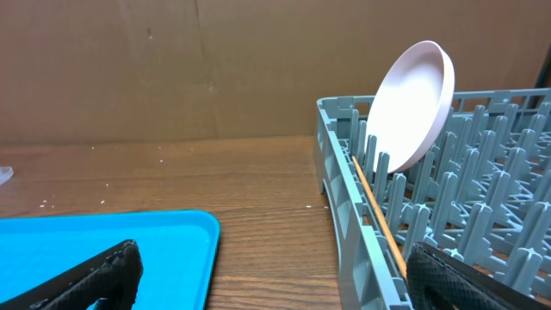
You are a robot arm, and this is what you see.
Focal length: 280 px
Prompt: What's the distance between the gripper's fingertips and the round white plate @ column 414, row 97? Use a full sentence.
Response: The gap from the gripper tips to the round white plate @ column 414, row 97 is around 36.9 centimetres.

